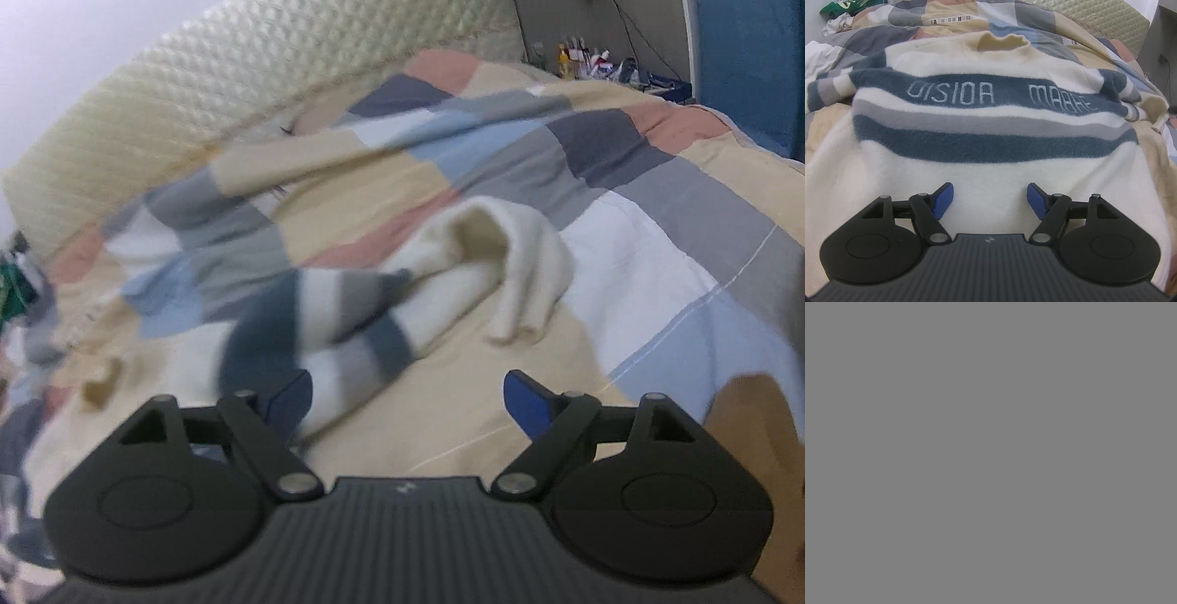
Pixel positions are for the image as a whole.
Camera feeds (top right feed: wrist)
Which one's further back, the cream fleece sweater @ [986, 130] or the surface at [1078, 62]?
A. the surface at [1078, 62] B. the cream fleece sweater @ [986, 130]
Answer: A.
The surface at [911, 144] — depth?
A. 16 centimeters B. 8 centimeters
Answer: A.
What's the distance from my viewpoint to the surface at [996, 160]?
A. 82 centimeters B. 38 centimeters C. 18 centimeters D. 8 centimeters
Answer: C.
